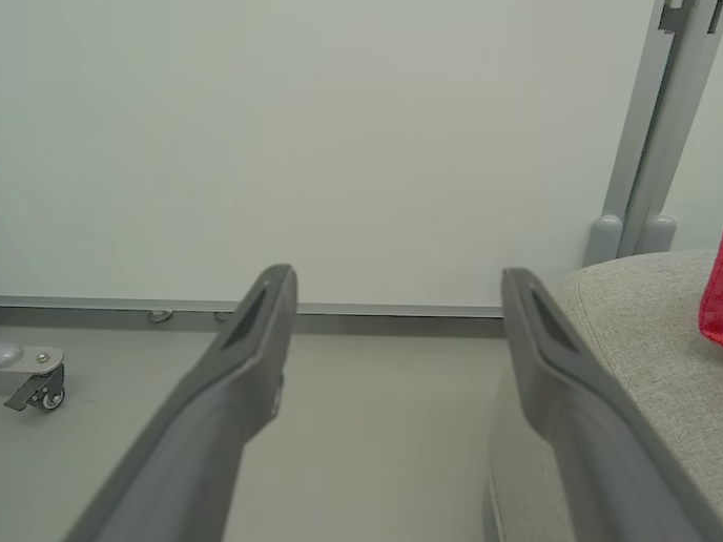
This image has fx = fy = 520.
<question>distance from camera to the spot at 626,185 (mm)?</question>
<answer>643</answer>
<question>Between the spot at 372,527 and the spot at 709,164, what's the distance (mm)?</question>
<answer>597</answer>
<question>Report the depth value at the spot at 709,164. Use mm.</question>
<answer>619</answer>
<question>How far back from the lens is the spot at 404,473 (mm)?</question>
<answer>637</answer>
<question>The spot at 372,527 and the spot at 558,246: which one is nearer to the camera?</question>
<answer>spot at 372,527</answer>
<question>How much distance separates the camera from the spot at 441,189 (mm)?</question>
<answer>661</answer>
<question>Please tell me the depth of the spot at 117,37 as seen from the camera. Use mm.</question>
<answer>574</answer>
